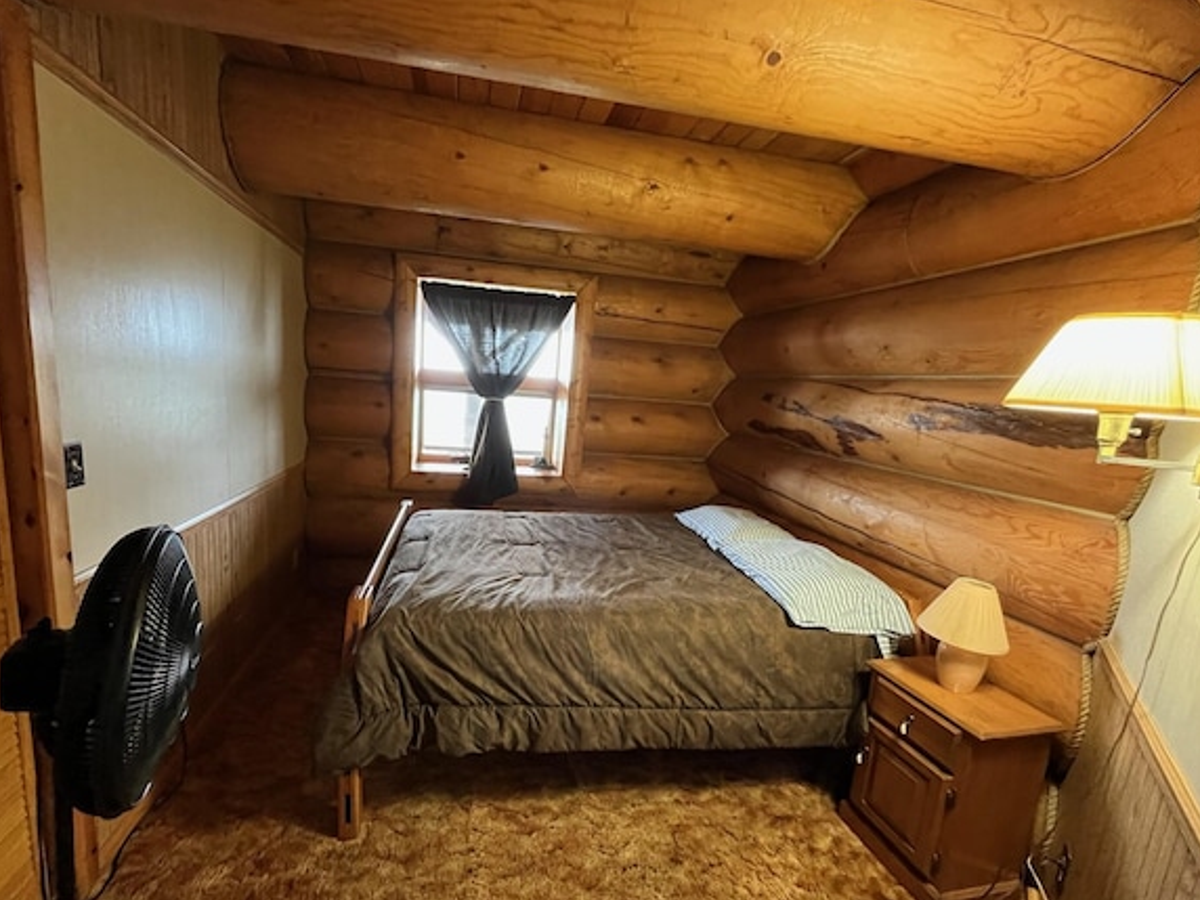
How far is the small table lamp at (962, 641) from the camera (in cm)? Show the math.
Edge pixels: (962, 576), (962, 693)
True size ≈ 33.9 cm
Apparent size = 693 - 576 = 117 px
Focal length ≈ 570 px
Distance from the camera = focal length · true size / apparent size = 570 · 33.9 / 117 = 165.2 cm
